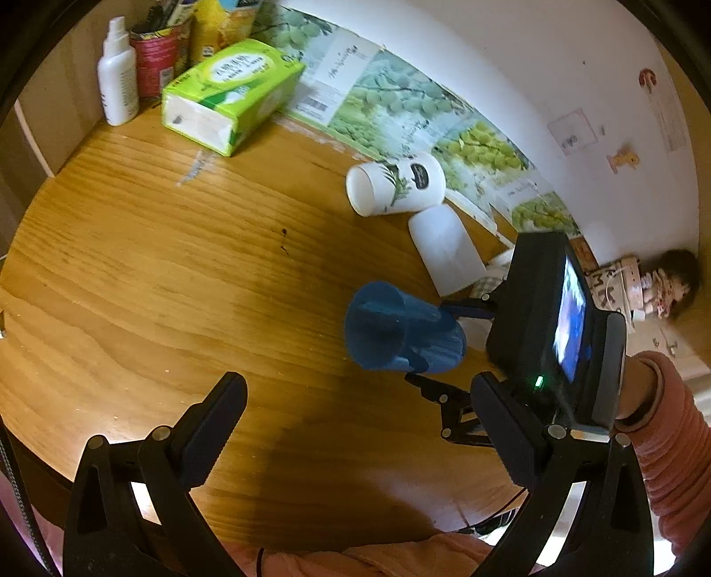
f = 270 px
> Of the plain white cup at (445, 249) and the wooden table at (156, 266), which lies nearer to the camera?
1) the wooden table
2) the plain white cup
1)
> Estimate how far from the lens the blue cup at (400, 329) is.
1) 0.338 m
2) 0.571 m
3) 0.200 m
3)
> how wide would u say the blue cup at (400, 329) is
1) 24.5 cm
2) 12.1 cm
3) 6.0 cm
3)
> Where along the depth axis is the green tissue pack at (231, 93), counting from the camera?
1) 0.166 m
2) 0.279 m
1)
